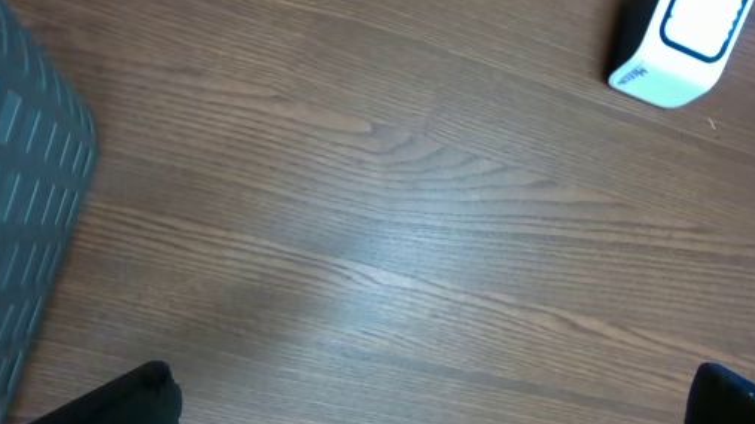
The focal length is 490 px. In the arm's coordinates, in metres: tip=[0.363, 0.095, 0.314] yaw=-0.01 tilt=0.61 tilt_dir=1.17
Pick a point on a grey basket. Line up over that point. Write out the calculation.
Grey basket: pixel (17, 149)
Going straight down, the gripper lands at: (315, 297)
Offset right in the picture ≈ -0.155 m
Offset up in the picture ≈ 0.081 m
Picture right, in the arm's axes = (cos(yaw), sin(yaw)) = (cos(-0.01), sin(-0.01)) = (1.000, -0.010)
Picture up, in the arm's axes = (-sin(yaw), cos(yaw)) = (0.010, 1.000)
Move = offset right * picture right + offset up * picture up = -0.155 * (1.000, -0.010) + 0.081 * (0.010, 1.000) = (-0.154, 0.083) m
Goal = tip + move = (0.363, 0.095) + (-0.154, 0.083) = (0.209, 0.178) m
Length of the move = sqrt((-0.154)^2 + 0.083^2) = 0.175 m
Lined up already (within 0.02 m)? 0.175 >= 0.02, so no
